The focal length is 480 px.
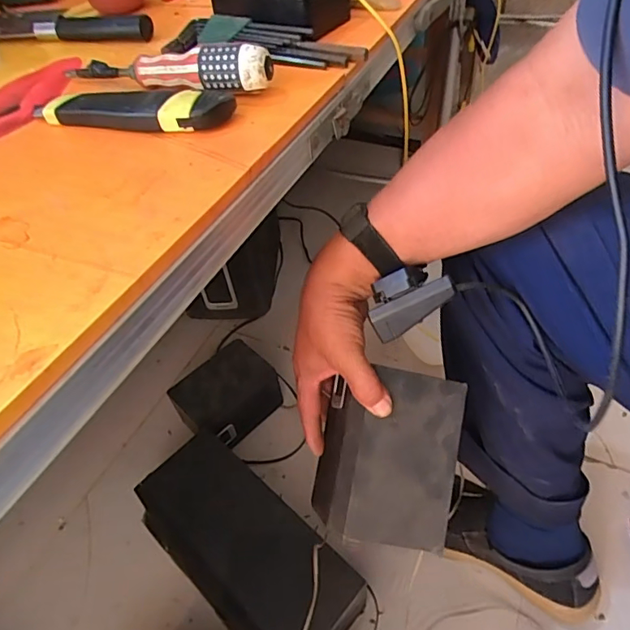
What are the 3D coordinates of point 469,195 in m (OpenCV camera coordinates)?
(0.104, -0.081, 0.324)

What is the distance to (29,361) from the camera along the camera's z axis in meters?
0.206

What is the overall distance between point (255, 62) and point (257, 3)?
0.407 feet

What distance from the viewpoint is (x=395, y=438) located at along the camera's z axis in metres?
0.396

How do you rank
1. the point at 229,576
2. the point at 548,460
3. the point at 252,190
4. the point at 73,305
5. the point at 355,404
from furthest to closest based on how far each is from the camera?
the point at 229,576
the point at 548,460
the point at 355,404
the point at 252,190
the point at 73,305

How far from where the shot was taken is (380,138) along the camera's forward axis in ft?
4.352

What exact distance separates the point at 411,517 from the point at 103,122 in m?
0.381

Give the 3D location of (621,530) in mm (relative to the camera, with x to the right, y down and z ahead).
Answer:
(402, 283, 633)

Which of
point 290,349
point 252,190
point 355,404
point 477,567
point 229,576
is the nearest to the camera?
point 252,190

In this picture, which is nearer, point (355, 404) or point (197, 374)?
point (355, 404)

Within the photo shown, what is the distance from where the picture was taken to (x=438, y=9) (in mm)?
547

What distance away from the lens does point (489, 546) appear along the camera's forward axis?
1.850 feet

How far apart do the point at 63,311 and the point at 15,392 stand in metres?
0.044

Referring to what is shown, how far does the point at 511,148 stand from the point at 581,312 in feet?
0.484

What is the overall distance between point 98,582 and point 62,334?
575 millimetres

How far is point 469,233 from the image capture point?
0.345 metres

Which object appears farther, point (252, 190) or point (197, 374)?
point (197, 374)

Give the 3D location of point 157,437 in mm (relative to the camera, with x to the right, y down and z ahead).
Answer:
(-250, 196, 768)

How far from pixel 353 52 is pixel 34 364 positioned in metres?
0.344

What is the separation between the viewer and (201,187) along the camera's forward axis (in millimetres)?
290

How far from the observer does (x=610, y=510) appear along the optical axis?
651 millimetres

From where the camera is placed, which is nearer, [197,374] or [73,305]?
[73,305]

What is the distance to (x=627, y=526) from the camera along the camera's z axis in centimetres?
63.3
